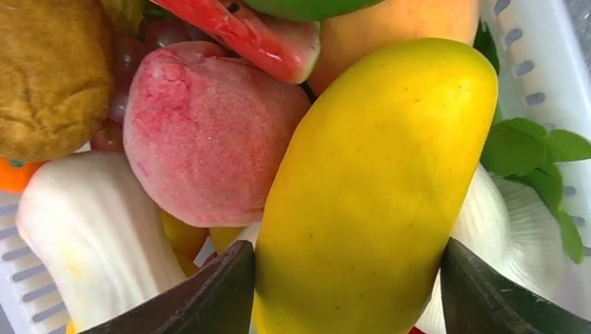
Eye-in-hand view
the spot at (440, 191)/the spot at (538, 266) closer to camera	spot at (440, 191)
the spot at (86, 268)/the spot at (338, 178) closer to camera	spot at (338, 178)
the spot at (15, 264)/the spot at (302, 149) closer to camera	spot at (302, 149)
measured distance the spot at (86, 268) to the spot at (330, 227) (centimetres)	11
